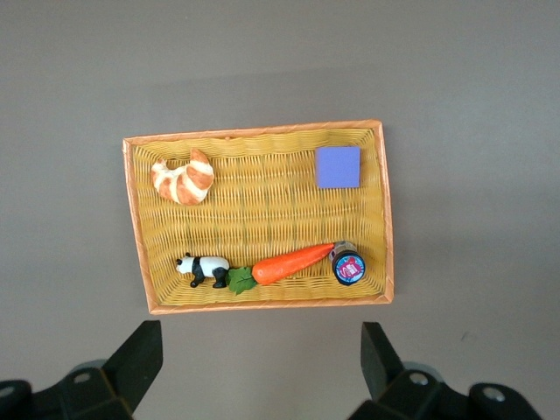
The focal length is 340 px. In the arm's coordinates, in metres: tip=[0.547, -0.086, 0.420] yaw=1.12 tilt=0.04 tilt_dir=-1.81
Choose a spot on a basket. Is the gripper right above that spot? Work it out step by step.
Basket: at (265, 209)
Going straight down, the gripper lands at: (285, 226)
Error right in the picture ≈ -0.035 m
Error up in the picture ≈ 0.030 m
Picture right, in the arm's axes = (cos(yaw), sin(yaw)) = (cos(1.12), sin(1.12)) = (0.436, 0.900)
Picture up, in the arm's axes = (-sin(yaw), cos(yaw)) = (-0.900, 0.436)
Move = error right × picture right + error up × picture up = -0.035 × (0.436, 0.900) + 0.030 × (-0.900, 0.436) = (-0.042, -0.018) m
New position = tip + move = (0.547, -0.086) + (-0.042, -0.018) = (0.505, -0.104) m
Length of the move = √((-0.042)² + (-0.018)²) = 0.046 m
Lined up (within 0.02 m)? 0.046 ≥ 0.02, so no
